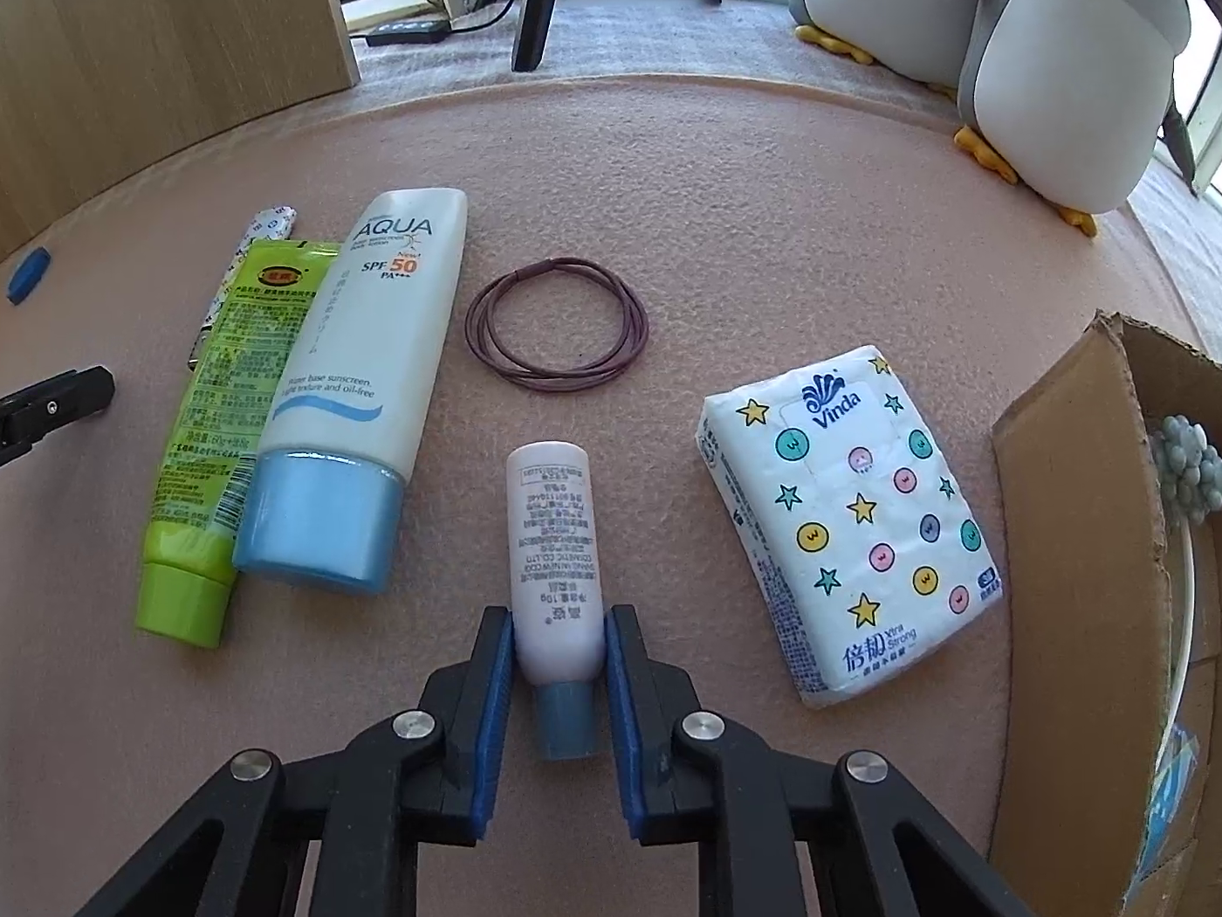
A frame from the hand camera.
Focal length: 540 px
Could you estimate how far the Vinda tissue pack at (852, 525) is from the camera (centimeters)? Roughly 10.2 cm.
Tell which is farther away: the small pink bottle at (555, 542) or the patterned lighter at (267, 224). the patterned lighter
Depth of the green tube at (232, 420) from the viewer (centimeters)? Estimated at 14.8 cm.
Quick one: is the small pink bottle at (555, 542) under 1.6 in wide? yep
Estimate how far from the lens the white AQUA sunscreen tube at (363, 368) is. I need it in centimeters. It's about 13.0 cm away.
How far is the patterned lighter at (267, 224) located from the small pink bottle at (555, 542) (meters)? approx 0.189 m
